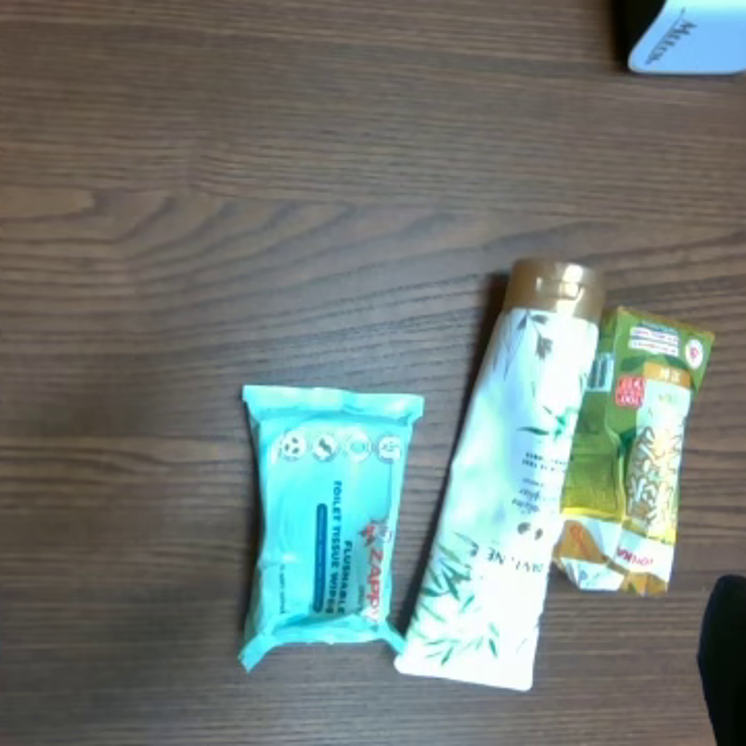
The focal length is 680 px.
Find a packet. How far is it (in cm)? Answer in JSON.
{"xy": [330, 436], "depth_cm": 31.8}
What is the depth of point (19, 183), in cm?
33.0
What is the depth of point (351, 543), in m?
0.31
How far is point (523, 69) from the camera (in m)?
0.38
